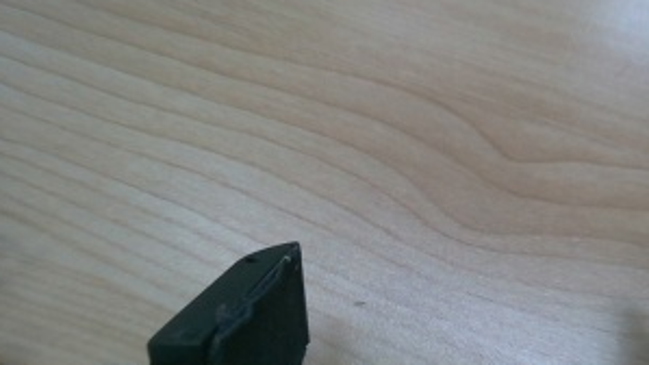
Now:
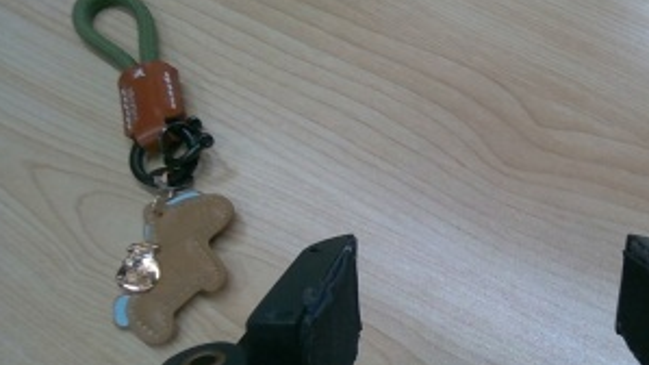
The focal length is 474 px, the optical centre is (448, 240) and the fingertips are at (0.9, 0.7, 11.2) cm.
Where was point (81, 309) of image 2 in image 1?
out of view
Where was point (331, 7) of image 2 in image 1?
[190, 27]
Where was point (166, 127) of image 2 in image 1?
out of view
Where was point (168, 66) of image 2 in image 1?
out of view
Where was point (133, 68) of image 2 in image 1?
out of view
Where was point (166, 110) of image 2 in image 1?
out of view
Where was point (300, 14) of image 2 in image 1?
[145, 40]
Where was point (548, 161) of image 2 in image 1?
[531, 213]
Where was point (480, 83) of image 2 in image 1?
[414, 108]
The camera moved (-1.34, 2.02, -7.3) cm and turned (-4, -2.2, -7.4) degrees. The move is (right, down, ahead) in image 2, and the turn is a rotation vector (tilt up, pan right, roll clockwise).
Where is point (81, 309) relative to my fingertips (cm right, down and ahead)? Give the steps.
Match in image 1: out of view, so can't triangulate
Estimated depth ≈ 17.0 cm
Right of the camera = (x - centre x) · depth / focal length = (81 - 448) · 17.0 / 474 = -13.2 cm
Down from the camera = (y - centre y) · depth / focal length = (309 - 240) · 17.0 / 474 = 2.5 cm
Offset = (right, down, depth) - fingertips = (-13.2, 2.5, 17.0) - (0.9, 0.7, 11.2) = (-14.1, 1.8, 5.8) cm
If I closed now, would that point be between the fingertips? no
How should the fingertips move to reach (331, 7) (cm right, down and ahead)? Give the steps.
Match in image 1: (190, 27)
Lens distortion: small
Corrected for the turn = (190, 27) rotated by (4, 2.2, 7.4) degrees = (236, -41)
Shift in x = 236 - 331 = -95 px
Pixels from centre = 236 - 448 = -212 px
Depth = (focal length · move right - pixels from centre · move ahead) / shift = (474 · (-1.34) - (-212) · (-7.3)) / (-95) = (-635.16 - 1547.6) / (-95) = -2182.76 / (-95) = 23.0 cm
Right of the camera ≈ -5.7 cm
Down from the camera ≈ -11.4 cm
Offset = (right, down, depth) - fingertips = (-5.7, -11.4, 23.0) - (0.9, 0.7, 11.2) = (-6.6, -12.1, 11.8) cm
If I closed now, would that point be between the fingertips? no
